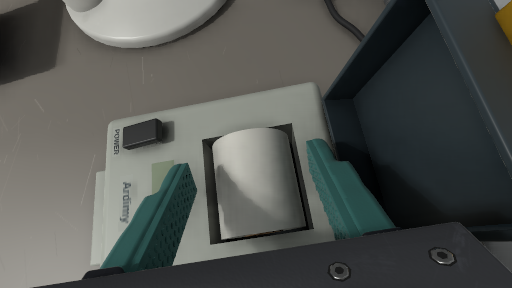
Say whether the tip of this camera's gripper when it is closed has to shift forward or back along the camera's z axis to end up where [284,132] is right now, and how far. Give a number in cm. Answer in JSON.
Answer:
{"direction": "forward", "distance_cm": 2.5}

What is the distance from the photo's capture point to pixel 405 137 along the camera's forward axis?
129 mm

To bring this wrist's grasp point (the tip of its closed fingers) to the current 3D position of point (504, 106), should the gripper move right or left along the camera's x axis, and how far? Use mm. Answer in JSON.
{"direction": "right", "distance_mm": 71}

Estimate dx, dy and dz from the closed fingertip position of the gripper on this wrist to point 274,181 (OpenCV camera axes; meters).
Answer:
(0.015, 0.009, 0.001)

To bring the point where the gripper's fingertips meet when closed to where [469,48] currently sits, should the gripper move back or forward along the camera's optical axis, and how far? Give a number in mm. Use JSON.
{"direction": "back", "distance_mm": 74}

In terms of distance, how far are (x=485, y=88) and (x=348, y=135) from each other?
90 millimetres

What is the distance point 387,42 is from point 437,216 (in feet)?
0.267

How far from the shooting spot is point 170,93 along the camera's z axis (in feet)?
0.846

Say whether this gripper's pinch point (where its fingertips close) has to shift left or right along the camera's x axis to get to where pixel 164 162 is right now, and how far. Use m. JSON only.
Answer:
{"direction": "left", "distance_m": 0.058}

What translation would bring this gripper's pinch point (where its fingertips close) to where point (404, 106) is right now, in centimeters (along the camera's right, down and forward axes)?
(7.6, -3.1, -2.4)

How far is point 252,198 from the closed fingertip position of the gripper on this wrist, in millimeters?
18

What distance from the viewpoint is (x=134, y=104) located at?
25.9 centimetres

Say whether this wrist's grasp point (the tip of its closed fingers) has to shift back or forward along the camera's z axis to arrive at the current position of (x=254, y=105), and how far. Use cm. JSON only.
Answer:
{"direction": "forward", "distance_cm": 3.1}

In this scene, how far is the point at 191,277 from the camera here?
6.1 cm

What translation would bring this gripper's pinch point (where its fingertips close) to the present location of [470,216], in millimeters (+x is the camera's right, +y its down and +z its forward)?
(85, 14, -52)

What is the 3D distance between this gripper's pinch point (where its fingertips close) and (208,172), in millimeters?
42

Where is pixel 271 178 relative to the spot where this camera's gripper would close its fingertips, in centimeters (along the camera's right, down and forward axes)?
(1.3, 0.7, 0.2)

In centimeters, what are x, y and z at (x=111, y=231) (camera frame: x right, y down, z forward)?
(-9.2, 5.6, 16.7)

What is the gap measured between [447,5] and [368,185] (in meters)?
0.096

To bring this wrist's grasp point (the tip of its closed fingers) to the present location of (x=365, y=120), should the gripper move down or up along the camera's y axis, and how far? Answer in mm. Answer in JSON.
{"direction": "up", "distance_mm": 27}
